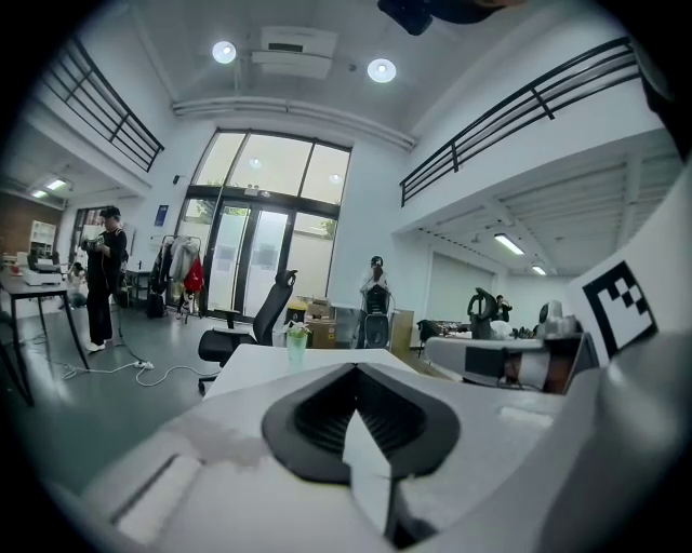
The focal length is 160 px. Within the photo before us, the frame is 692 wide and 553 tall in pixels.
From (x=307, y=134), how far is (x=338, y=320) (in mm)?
4115

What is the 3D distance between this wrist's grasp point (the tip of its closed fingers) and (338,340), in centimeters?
268.2

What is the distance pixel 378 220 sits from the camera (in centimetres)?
317.8

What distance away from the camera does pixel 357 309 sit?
8.844 feet

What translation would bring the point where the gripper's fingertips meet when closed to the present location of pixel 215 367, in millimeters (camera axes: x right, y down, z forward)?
(-1383, 858, 1171)

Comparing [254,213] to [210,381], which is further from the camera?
[254,213]

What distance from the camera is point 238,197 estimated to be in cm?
269.6

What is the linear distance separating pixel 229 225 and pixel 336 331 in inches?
114.11

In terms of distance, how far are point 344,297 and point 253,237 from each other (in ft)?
6.968

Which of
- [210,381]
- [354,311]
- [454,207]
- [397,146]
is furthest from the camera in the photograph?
[397,146]

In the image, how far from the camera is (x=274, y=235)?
2952mm

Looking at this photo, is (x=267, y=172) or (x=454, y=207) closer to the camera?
(x=454, y=207)

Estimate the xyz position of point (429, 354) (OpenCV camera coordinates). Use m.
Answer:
(0.076, 0.071, 0.137)

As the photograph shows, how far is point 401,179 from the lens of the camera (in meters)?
3.281

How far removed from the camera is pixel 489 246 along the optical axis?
3248 millimetres

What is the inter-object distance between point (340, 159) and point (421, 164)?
5.962ft

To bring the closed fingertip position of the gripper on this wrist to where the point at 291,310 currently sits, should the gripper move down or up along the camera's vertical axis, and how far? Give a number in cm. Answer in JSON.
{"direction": "down", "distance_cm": 49.8}

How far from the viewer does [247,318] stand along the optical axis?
111.23 inches

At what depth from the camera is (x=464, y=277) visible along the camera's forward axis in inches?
149.83

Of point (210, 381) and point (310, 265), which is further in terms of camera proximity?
point (310, 265)

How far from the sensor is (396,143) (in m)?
3.081

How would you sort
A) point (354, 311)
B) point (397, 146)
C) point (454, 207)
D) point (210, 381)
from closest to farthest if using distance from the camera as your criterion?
point (210, 381) → point (454, 207) → point (354, 311) → point (397, 146)

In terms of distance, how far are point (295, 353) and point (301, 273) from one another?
270.4 centimetres

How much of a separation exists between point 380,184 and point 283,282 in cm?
303.7

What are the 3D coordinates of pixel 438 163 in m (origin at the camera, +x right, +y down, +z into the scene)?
(1.525, -1.994, 2.252)

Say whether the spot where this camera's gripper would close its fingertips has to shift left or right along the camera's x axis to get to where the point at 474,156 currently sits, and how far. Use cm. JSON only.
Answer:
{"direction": "right", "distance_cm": 168.1}

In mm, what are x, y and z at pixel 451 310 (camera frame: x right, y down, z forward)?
(2577, 788, 3711)
